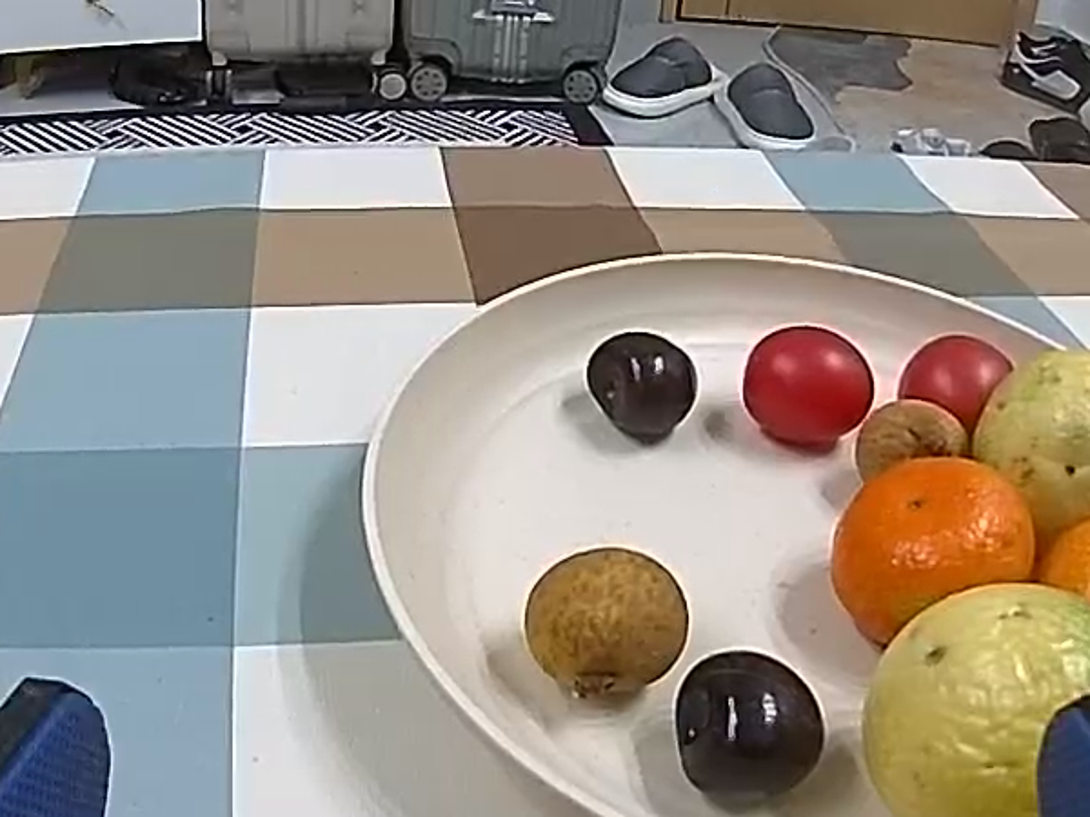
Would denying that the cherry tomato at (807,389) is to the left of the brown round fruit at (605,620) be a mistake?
no
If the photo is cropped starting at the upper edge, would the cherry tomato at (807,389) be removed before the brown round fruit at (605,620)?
yes
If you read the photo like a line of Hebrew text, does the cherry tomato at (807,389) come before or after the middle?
before
